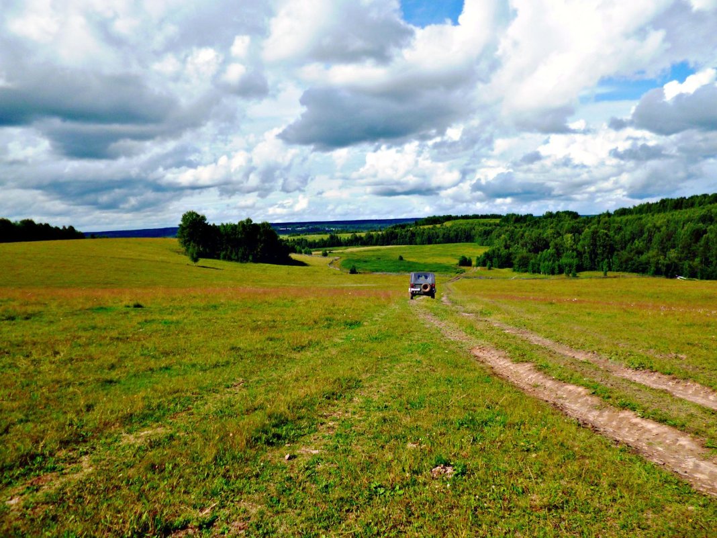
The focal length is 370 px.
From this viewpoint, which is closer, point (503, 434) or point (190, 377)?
point (503, 434)

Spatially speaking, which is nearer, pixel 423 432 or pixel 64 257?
pixel 423 432

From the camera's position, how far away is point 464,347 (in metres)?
18.6

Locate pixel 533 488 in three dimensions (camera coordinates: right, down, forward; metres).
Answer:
(3.14, 3.95, 6.69)

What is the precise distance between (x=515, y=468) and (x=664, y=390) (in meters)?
8.30

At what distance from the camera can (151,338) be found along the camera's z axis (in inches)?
741

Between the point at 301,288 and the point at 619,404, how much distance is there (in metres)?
48.4

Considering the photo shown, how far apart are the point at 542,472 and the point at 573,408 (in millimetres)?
4360

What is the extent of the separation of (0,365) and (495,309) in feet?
105

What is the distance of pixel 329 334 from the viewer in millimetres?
21688

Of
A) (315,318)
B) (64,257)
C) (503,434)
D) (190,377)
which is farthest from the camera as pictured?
(64,257)

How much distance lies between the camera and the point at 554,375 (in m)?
13.5

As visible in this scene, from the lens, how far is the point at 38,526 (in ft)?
18.7

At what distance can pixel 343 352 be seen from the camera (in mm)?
17312

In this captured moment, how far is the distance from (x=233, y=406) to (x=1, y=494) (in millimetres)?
4895

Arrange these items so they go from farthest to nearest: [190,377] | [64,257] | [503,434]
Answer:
[64,257], [190,377], [503,434]

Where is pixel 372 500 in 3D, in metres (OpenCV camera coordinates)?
(0.24, 4.02, 6.45)

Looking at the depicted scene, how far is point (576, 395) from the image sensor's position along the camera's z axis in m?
11.5

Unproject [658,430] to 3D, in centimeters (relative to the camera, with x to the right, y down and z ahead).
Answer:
(724, 391, 898)

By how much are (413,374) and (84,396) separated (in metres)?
10.4

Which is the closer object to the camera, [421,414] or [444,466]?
[444,466]

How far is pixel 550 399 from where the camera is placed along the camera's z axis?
11.4m

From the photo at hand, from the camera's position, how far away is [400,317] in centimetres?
2833
